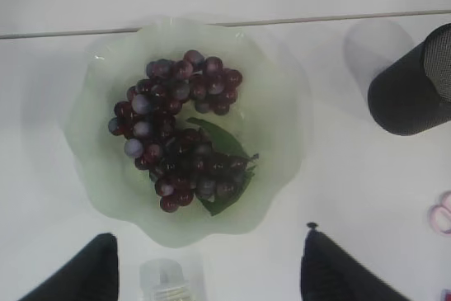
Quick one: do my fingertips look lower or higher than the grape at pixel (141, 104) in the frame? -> In the frame, the fingertips appear lower than the grape at pixel (141, 104).
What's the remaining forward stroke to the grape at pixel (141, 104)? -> The grape at pixel (141, 104) lies ahead of the gripper tips, along the gripper axis, by 259 millimetres.
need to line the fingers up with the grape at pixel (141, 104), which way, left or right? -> To line up with the grape at pixel (141, 104), the gripper must shift left.
